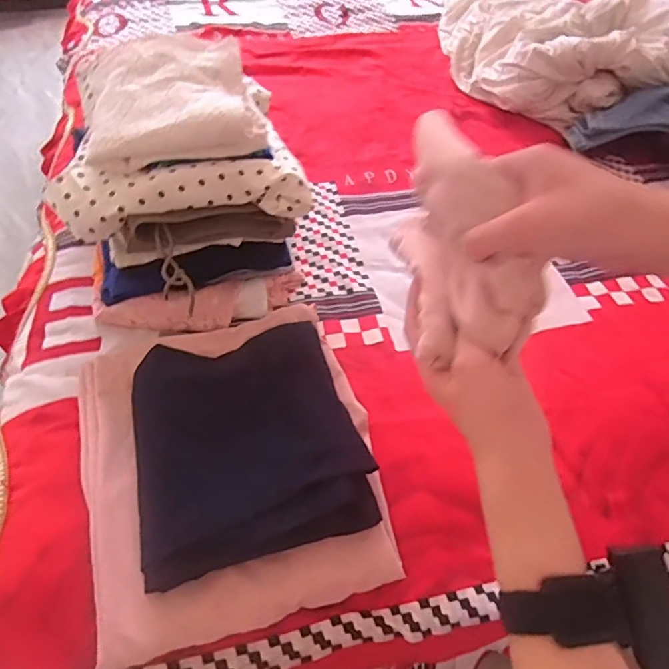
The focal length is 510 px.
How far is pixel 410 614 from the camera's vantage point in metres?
0.51

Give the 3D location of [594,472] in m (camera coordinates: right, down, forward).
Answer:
(0.303, 0.161, 0.590)

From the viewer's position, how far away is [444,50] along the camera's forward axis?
4.184ft

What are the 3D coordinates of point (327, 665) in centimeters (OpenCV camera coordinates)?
(-0.7, 32.9, 50.2)

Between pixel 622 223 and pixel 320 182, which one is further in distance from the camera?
pixel 320 182

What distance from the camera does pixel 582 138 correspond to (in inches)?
38.73

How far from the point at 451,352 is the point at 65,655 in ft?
1.46

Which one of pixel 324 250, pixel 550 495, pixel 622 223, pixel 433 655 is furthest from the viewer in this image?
pixel 324 250

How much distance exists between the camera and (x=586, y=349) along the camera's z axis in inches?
27.18

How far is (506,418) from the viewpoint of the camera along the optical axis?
336 millimetres

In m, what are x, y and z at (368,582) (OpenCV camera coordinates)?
(0.034, 0.246, 0.502)

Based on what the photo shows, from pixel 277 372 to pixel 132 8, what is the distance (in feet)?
4.19

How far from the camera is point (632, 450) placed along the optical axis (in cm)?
60.3

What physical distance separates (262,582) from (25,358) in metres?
0.44

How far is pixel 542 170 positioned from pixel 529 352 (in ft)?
1.36

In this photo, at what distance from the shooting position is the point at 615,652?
0.30m

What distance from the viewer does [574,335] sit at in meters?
0.71

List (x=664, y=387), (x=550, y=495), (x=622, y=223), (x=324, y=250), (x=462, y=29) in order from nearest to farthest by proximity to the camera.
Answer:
(x=622, y=223) < (x=550, y=495) < (x=664, y=387) < (x=324, y=250) < (x=462, y=29)

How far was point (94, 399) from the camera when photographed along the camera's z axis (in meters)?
0.56

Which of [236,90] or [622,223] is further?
[236,90]

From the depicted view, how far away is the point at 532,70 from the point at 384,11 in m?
0.62

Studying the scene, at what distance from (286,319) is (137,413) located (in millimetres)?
205

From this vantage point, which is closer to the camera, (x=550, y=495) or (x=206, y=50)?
(x=550, y=495)
